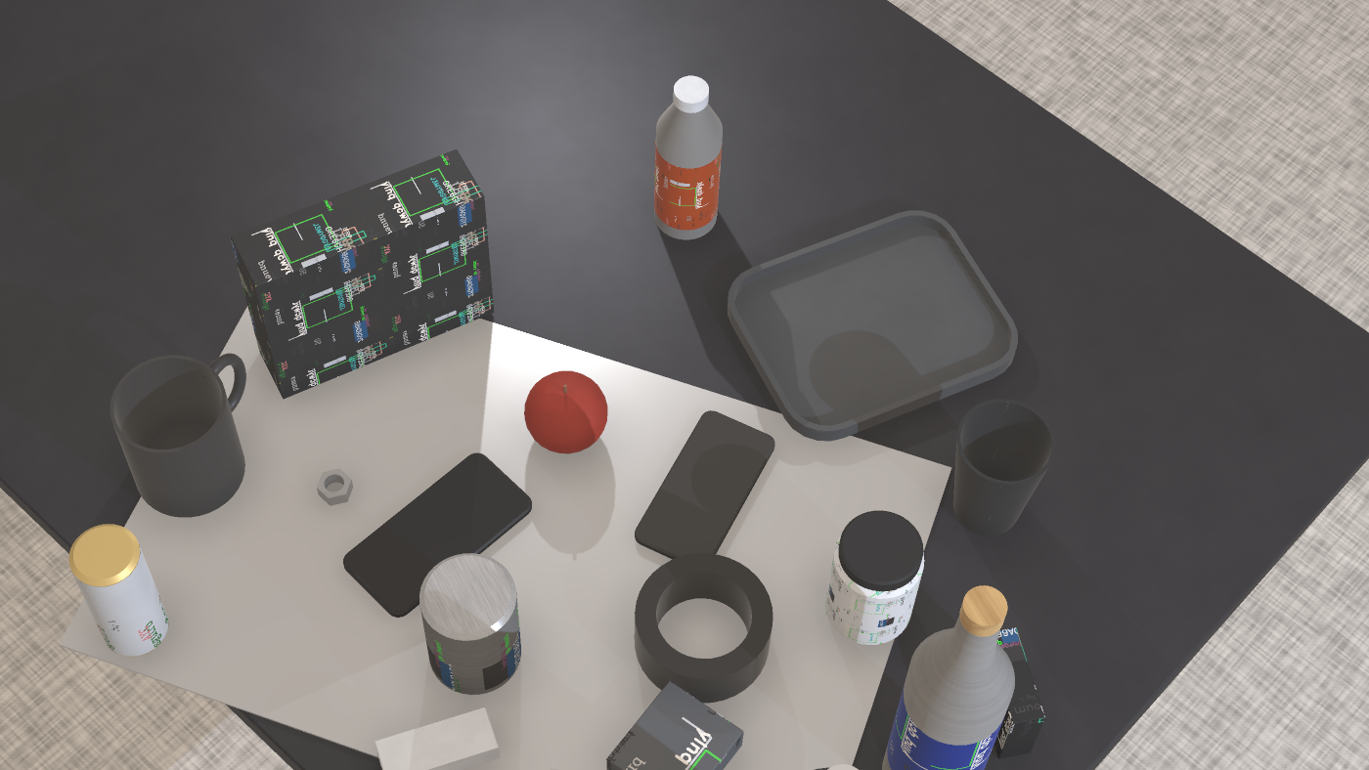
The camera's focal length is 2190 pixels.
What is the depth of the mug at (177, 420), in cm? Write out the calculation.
Physical size: about 13.5 cm
Endpoints: (177, 355), (177, 516)
Size in pixels = 516 - 355 = 161 px
Depth = focal length * physical size / size in pixels = 2190 * 13.5 / 161 = 183.6 cm
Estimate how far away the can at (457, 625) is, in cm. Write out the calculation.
Physical size: about 7.2 cm
Endpoints: (424, 631), (518, 616)
Size in pixels = sqrt((518 - 424)^2 + (631 - 616)^2) = 95 px
Depth = focal length * physical size / size in pixels = 2190 * 7.2 / 95 = 166.0 cm
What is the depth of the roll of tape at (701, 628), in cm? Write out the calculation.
Physical size: about 11.6 cm
Endpoints: (692, 695), (712, 554)
Size in pixels = sqrt((712 - 692)^2 + (695 - 554)^2) = 142 px
Depth = focal length * physical size / size in pixels = 2190 * 11.6 / 142 = 178.9 cm
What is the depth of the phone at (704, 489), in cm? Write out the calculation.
Physical size: about 6.8 cm
Endpoints: (670, 470), (740, 509)
Size in pixels = sqrt((740 - 670)^2 + (509 - 470)^2) = 80 px
Depth = focal length * physical size / size in pixels = 2190 * 6.8 / 80 = 186.2 cm
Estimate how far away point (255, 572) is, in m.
1.796
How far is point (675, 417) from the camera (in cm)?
188.4
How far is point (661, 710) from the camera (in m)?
1.709
